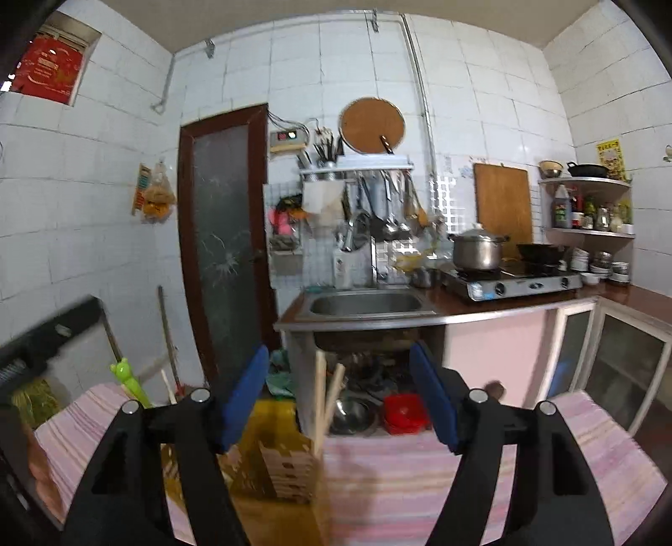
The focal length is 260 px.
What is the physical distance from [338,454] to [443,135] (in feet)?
5.146

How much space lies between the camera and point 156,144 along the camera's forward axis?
134.5 centimetres

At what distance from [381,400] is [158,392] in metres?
1.464

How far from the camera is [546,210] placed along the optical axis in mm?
1271

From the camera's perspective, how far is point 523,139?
1.219 m

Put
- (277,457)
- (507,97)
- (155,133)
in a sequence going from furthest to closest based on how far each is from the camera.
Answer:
(155,133)
(507,97)
(277,457)

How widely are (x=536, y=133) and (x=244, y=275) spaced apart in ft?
7.296

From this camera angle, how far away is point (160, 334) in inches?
58.41

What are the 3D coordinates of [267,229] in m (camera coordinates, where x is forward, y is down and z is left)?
(1.415, -0.263, 0.395)

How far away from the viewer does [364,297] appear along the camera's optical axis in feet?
3.869

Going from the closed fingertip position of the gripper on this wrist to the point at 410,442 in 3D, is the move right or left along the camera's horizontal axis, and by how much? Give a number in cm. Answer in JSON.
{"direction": "right", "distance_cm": 10.6}

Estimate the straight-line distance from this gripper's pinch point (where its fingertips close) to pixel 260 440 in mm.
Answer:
157

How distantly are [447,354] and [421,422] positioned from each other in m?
0.360

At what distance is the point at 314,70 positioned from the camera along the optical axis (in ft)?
4.031

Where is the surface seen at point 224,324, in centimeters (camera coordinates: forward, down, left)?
(156.4, 32.0, 74.1)

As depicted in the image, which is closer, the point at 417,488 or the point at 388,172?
the point at 417,488

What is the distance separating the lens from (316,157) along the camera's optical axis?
4.240 ft

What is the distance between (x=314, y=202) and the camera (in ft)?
3.969

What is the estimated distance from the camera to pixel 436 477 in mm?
236

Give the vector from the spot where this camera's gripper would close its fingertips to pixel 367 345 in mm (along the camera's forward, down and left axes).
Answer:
(837, 230, -115)

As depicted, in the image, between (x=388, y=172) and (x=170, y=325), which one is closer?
(x=388, y=172)

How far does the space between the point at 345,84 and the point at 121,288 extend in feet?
5.953

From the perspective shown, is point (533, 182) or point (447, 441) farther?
point (533, 182)

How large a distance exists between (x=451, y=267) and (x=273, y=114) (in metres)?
1.335

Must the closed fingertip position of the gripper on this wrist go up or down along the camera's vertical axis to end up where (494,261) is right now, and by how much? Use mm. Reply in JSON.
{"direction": "up", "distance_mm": 97}

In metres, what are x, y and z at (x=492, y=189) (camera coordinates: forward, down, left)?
(1.281, -0.518, -0.930)

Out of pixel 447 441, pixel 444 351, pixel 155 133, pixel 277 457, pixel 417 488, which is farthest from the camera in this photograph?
pixel 155 133
